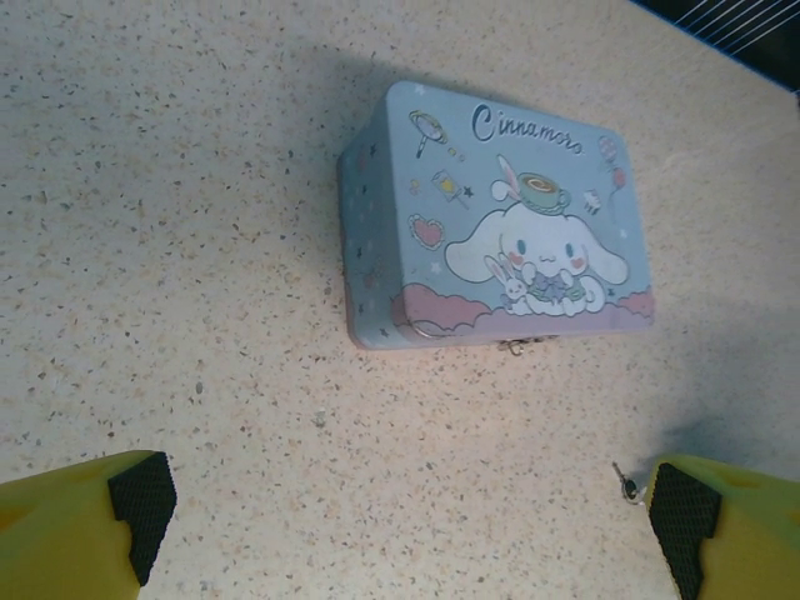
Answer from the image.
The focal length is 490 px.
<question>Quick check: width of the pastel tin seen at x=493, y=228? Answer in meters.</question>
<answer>Close to 0.128 m.</answer>
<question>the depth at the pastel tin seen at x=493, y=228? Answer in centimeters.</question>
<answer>About 24.6 cm.</answer>
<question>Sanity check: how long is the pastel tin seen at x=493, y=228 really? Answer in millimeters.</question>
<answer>Estimated 184 mm.</answer>
